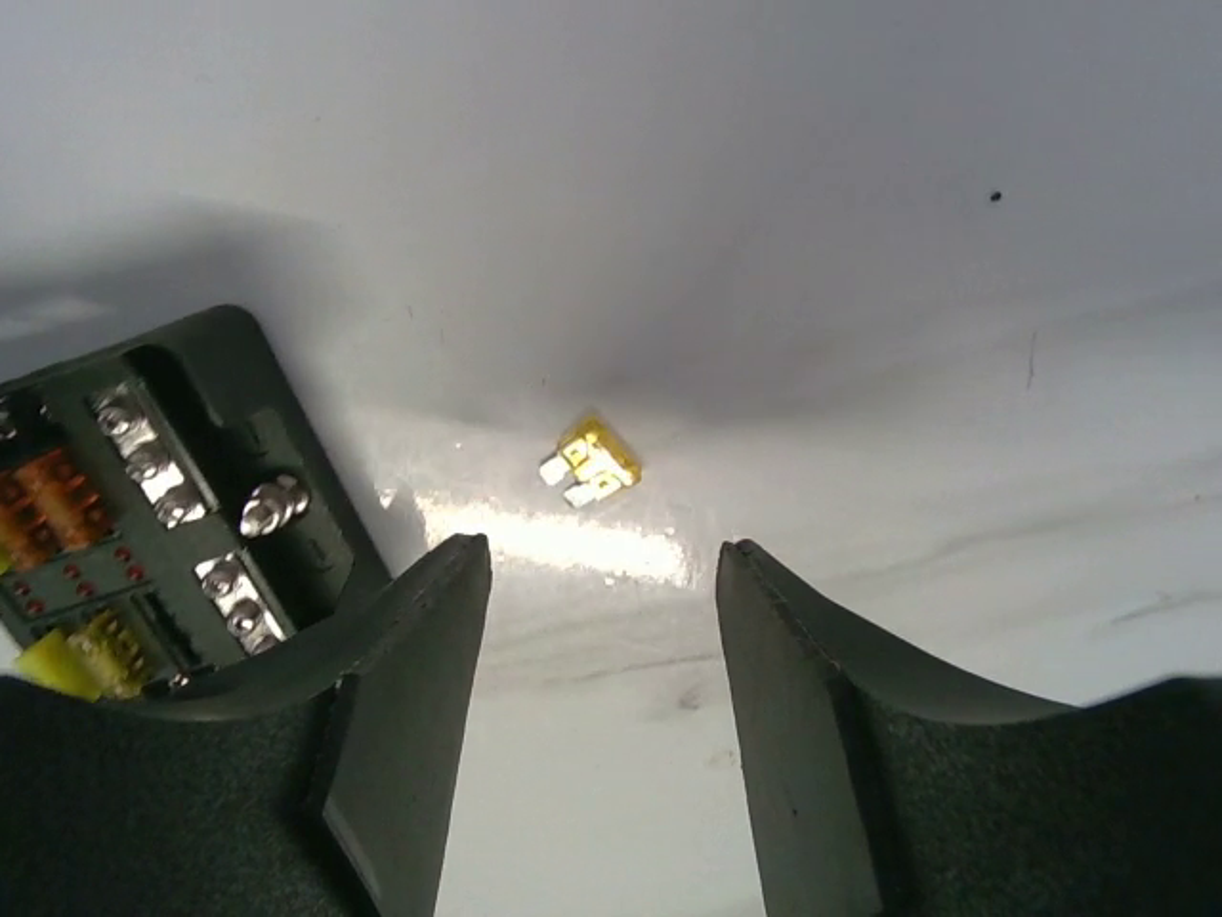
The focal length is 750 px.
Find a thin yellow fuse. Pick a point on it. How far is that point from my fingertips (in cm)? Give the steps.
Where the fingertips would meet: pixel (587, 554), depth ≈ 14.9 cm
Thin yellow fuse: pixel (592, 453), depth ≈ 17.7 cm
Ahead = object depth - fingertip depth = 17.7 - 14.9 = 2.8 cm
Right of the fingertips ≈ 0.0 cm
Down from the fingertips ≈ -2.0 cm
Straight-line distance = sqrt(ahead^2 + right^2 + down^2) = sqrt(2.8^2 + 0.0^2 + (-2.0)^2) = 3.4 cm
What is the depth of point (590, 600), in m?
0.19
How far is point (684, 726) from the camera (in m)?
0.21
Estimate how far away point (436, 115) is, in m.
0.15
